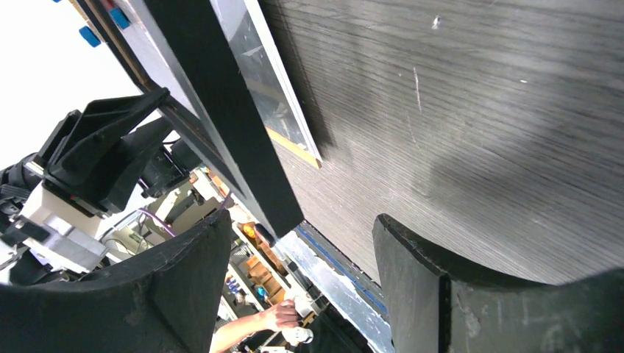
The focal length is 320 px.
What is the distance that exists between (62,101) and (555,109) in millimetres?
897

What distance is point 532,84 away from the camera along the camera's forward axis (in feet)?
0.243

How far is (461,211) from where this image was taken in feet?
0.430

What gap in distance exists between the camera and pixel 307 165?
25.0 centimetres

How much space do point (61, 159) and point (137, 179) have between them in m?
0.064

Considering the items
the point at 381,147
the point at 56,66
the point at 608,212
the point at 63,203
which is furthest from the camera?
the point at 56,66

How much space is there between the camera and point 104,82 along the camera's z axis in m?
0.745

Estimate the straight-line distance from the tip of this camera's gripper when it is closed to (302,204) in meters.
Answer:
0.213

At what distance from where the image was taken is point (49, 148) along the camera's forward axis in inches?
10.43

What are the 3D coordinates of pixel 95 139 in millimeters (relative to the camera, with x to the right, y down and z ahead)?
(-183, -35, 271)

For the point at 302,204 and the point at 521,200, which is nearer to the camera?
the point at 521,200

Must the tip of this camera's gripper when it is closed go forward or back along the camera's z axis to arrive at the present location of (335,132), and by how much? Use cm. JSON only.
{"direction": "forward", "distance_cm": 2.5}

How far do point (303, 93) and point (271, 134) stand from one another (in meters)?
0.094

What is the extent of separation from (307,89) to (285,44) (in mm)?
24

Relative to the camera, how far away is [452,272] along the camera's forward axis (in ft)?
0.253

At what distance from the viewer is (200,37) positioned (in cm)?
10.9

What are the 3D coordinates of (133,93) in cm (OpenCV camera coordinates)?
(-44.2, -22.0, 80.0)

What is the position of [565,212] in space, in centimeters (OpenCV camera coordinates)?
(7.4, 0.9, 9.1)

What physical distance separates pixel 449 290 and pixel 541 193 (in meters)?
0.048

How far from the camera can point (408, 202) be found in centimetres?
16.2

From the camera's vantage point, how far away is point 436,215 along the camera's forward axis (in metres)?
0.148

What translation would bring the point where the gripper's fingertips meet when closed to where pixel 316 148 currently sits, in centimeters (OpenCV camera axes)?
(0.9, -3.9, 5.6)

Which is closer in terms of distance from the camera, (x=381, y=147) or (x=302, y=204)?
(x=381, y=147)

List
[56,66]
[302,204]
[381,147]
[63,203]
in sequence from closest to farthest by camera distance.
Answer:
[381,147] → [63,203] → [302,204] → [56,66]

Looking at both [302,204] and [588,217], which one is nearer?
[588,217]

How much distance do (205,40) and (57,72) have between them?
2.548 ft

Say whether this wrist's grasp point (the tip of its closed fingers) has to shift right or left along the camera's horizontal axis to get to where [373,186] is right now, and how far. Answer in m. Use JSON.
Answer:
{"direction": "right", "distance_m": 0.040}
